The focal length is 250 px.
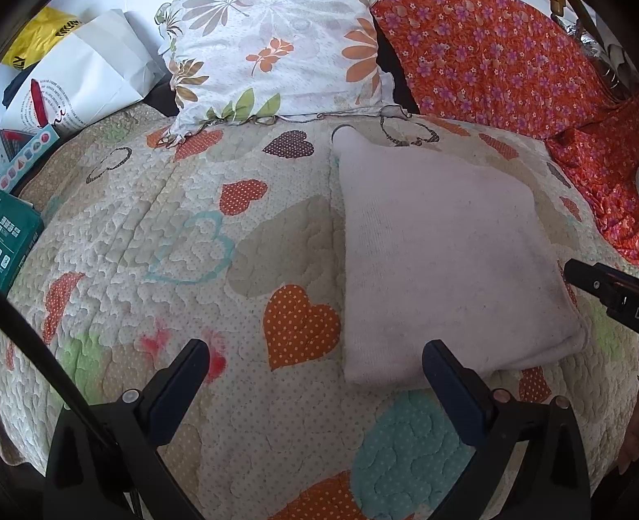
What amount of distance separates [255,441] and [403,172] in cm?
21.8

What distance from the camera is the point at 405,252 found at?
150mm

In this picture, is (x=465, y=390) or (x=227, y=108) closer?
(x=465, y=390)

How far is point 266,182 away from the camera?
284 mm

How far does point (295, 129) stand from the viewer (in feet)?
1.182

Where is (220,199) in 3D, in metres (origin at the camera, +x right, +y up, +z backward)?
(-0.112, 0.069, -0.267)

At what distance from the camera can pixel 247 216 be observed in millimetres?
247

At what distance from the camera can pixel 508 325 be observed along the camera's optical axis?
125 millimetres

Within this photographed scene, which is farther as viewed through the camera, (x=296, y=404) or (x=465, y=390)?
(x=296, y=404)

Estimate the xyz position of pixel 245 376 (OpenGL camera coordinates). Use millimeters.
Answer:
(-47, -74, -145)

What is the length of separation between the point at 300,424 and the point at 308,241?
14.7 cm

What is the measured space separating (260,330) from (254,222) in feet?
0.376

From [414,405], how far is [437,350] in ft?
0.216

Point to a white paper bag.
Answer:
(86, 74)

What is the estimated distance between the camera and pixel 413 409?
0.129 metres

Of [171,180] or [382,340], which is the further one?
[171,180]

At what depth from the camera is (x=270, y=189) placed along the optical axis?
0.274 metres

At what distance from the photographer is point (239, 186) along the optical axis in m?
0.281

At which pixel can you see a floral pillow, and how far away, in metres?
(275, 53), 0.318 metres
